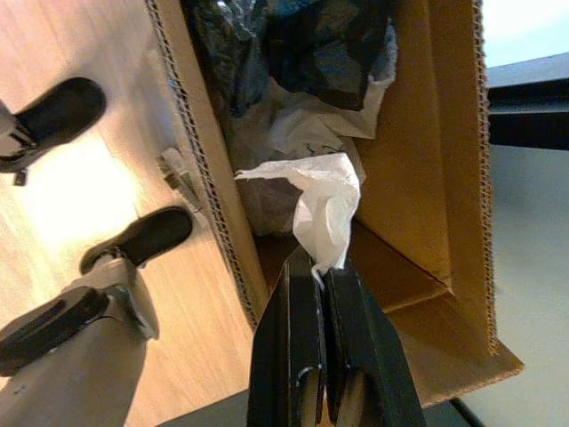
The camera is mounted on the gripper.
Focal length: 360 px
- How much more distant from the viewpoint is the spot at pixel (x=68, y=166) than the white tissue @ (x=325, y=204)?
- 49.0 cm.
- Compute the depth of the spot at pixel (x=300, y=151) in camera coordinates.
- 39.3 cm.
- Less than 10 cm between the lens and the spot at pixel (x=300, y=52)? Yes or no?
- No.
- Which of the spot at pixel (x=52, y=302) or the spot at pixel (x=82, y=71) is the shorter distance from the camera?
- The spot at pixel (x=52, y=302).
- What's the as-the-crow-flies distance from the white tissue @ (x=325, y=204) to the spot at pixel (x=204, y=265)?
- 59.8 cm.
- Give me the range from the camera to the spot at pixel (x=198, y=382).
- 72.2 cm.
